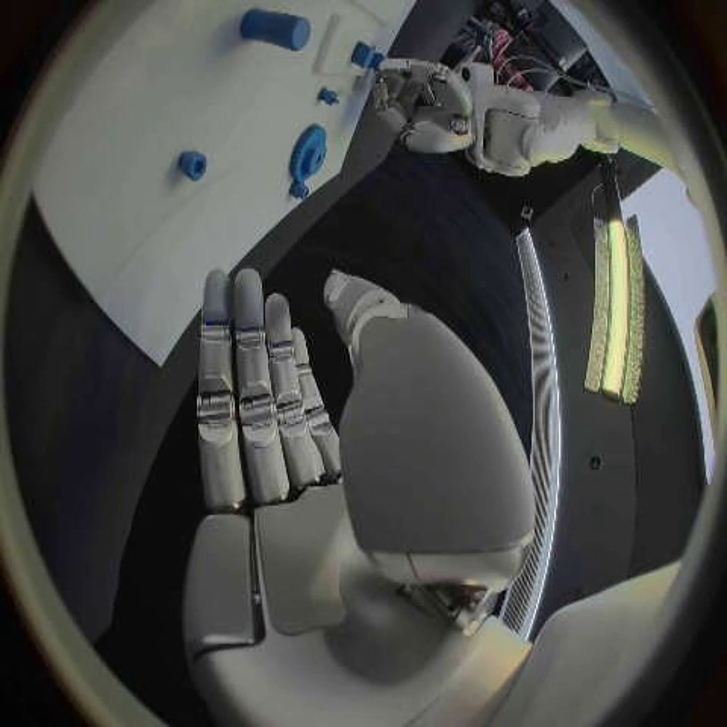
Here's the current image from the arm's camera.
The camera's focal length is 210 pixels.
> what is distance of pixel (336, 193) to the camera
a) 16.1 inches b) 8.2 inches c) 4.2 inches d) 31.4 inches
a) 16.1 inches
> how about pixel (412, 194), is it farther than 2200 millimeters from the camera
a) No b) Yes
a) No
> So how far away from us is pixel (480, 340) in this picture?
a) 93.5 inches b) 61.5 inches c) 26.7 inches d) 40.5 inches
d) 40.5 inches
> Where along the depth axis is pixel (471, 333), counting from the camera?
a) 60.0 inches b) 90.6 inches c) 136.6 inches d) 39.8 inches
d) 39.8 inches
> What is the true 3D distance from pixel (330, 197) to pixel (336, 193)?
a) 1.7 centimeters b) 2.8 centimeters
b) 2.8 centimeters
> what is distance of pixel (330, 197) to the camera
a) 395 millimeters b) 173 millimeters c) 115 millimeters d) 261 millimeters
a) 395 millimeters
